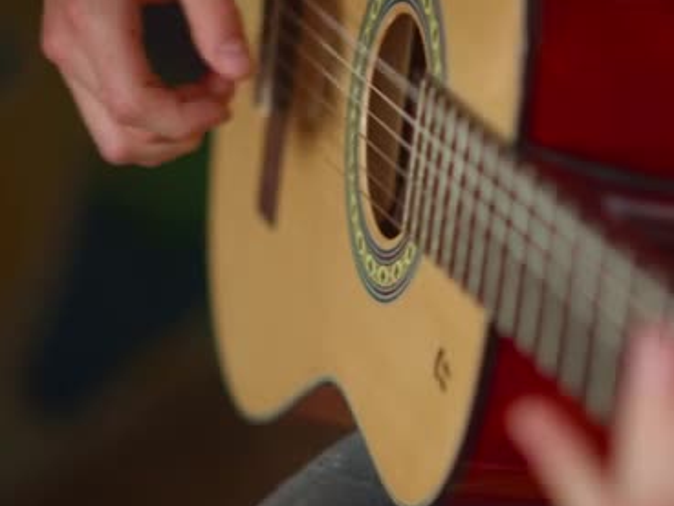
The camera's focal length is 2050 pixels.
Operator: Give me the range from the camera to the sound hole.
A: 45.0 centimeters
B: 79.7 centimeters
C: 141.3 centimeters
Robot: B
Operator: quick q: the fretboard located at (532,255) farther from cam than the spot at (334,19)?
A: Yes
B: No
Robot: B
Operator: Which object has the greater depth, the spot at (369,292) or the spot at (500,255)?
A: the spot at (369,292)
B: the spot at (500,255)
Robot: A
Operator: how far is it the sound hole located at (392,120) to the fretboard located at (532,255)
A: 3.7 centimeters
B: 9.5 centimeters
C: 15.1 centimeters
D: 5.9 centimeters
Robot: C
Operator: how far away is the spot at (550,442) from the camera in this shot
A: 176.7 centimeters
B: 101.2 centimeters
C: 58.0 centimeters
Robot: C
